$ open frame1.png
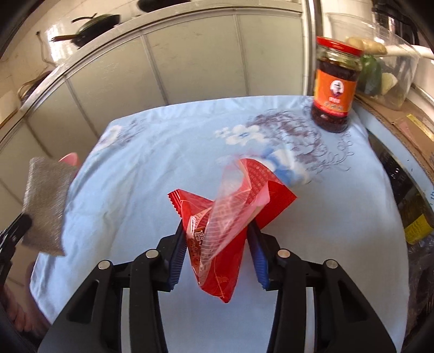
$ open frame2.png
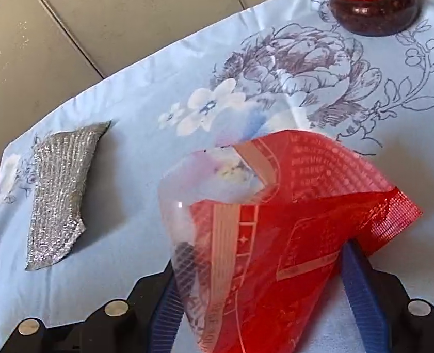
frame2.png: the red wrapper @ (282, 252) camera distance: 9.9 cm
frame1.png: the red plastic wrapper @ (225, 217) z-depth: 9.6 cm
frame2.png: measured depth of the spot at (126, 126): 25.2 cm
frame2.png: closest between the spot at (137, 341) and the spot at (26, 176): the spot at (137, 341)
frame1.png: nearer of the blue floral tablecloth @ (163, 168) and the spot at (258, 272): the spot at (258, 272)
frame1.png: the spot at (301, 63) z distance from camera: 67.5 cm
